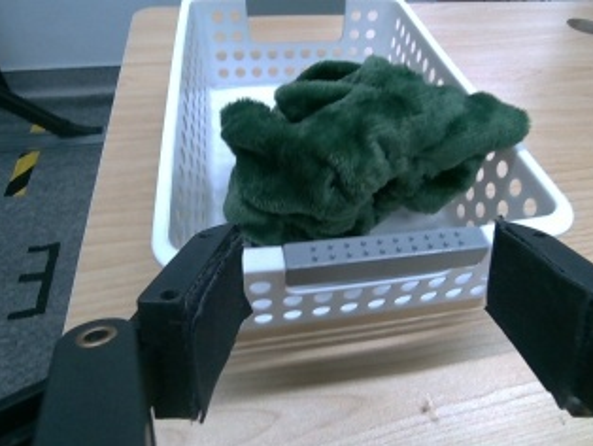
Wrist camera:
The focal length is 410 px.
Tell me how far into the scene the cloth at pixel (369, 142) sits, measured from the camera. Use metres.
Its depth is about 0.175 metres.
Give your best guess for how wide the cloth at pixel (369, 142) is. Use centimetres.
I'd estimate 8.2 centimetres.
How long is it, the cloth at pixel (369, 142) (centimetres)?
15.0 centimetres end to end.
